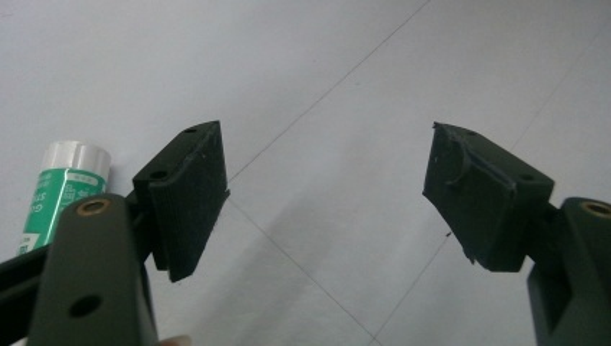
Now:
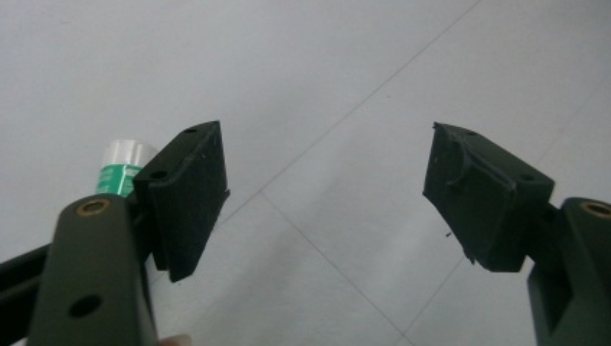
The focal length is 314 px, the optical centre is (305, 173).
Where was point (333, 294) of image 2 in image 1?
[300, 299]
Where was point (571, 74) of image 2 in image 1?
[546, 54]
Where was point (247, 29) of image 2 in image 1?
[206, 17]
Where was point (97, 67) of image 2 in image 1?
[42, 62]
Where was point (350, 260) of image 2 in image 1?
[318, 260]
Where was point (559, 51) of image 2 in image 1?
[534, 30]
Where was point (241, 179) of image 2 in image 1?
hidden
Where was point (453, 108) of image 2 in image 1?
[425, 94]
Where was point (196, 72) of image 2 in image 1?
[152, 65]
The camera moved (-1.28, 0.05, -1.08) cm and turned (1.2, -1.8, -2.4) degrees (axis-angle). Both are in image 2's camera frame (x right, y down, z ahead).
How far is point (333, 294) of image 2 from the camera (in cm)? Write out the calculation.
Same point in image 1: (300, 299)
Lens distortion: small
Without the rotation = (300, 299) rotated by (-1.2, 1.8, 2.4) degrees = (304, 307)
Parallax in x = 304 - 333 = -29 px
Pixels from centre = 304 - 305 = -1 px
Depth = (focal length * move right - pixels from centre * move ahead) / parallax = (314 * (-1.28) - (-1) * (-1.08)) / (-29) = (-401.92 - 1.08) / (-29) = -403 / (-29) = 13.9 cm
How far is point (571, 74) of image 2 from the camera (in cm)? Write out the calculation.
Same point in image 1: (546, 54)
Lens distortion: small
Without the rotation = (546, 54) rotated by (-1.2, 1.8, 2.4) degrees = (565, 69)
Parallax in x = 565 - 571 = -6 px, too small to triangulate
Estimated depth: about 18.8 cm
